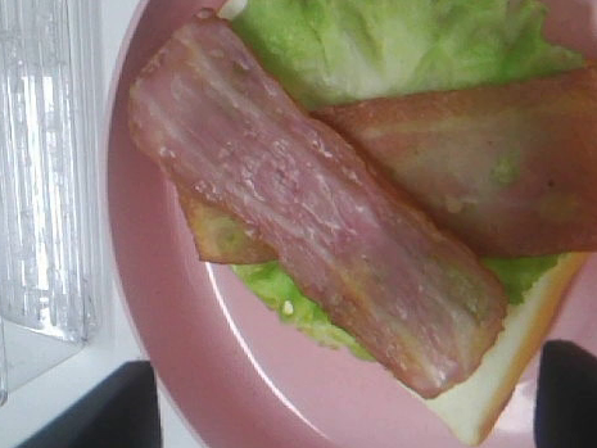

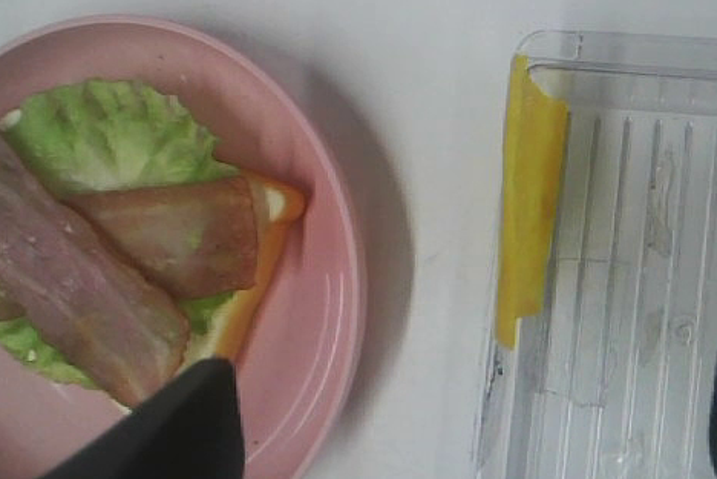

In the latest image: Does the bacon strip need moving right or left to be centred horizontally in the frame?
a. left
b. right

b

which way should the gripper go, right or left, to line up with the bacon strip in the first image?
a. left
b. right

b

